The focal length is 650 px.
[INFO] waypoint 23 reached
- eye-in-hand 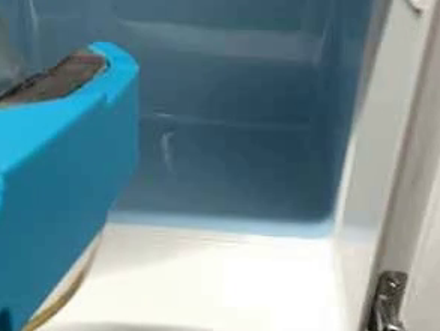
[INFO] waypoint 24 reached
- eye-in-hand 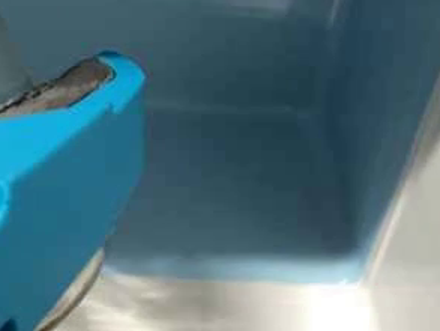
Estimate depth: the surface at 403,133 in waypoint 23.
around 23.2 centimeters
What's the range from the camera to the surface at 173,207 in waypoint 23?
around 37.0 centimeters
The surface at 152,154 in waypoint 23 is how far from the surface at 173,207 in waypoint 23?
around 5.8 centimeters
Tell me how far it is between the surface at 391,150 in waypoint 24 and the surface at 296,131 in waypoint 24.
around 10.1 centimeters
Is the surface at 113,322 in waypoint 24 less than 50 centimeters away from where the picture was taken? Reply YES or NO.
YES
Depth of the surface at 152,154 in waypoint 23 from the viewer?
around 41.6 centimeters
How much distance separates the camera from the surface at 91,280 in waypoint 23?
around 32.0 centimeters
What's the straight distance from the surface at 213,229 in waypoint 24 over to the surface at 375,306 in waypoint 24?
around 8.0 centimeters
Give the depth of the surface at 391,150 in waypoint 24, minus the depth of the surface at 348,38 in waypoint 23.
-9.5 centimeters
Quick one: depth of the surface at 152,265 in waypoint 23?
around 33.0 centimeters
